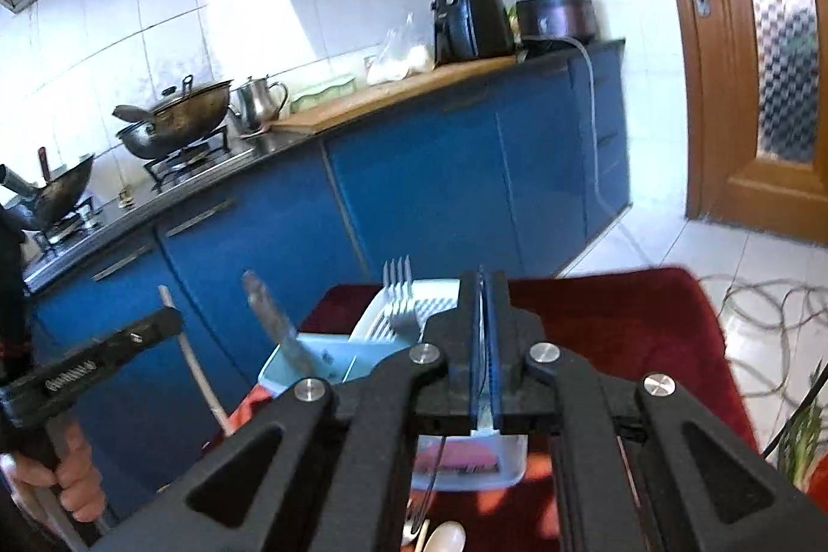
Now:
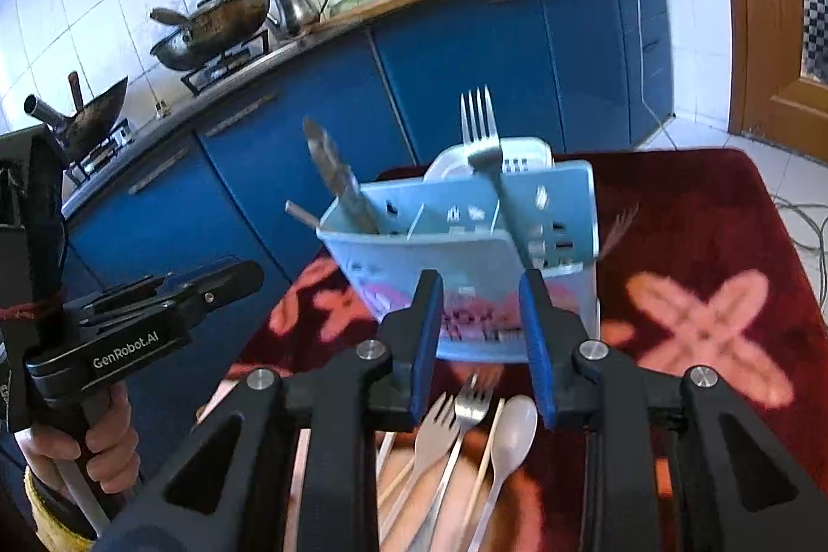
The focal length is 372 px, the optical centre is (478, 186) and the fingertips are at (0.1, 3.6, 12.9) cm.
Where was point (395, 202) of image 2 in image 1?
[330, 352]
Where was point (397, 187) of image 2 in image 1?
[330, 342]
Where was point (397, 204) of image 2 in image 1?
[332, 354]
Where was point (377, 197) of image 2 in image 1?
[314, 346]
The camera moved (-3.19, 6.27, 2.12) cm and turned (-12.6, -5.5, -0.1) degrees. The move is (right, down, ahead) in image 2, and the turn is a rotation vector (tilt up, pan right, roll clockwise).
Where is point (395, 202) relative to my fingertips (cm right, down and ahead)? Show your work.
Same point in image 1: (330, 352)
Lens distortion: too large to triangulate
Estimated depth ~ 28.8 cm
Right of the camera ~ -6.6 cm
Down from the camera ~ 1.2 cm
Offset = (right, down, depth) - fingertips = (-6.6, 1.2, 28.8) - (0.1, 3.6, 12.9) = (-6.7, -2.4, 15.9) cm
Is that point where the fingertips would close? no
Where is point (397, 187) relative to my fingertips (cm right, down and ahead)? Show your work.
Same point in image 1: (330, 342)
Lens distortion: too large to triangulate
Estimated depth ~ 28.0 cm
Right of the camera = (x - centre x) * depth / focal length = (397 - 478) * 28.0 / 372 = -6.1 cm
Down from the camera = (y - centre y) * depth / focal length = (187 - 186) * 28.0 / 372 = 0.1 cm
Offset = (right, down, depth) - fingertips = (-6.1, 0.1, 28.0) - (0.1, 3.6, 12.9) = (-6.2, -3.5, 15.1) cm
Is that point where the fingertips would close? no
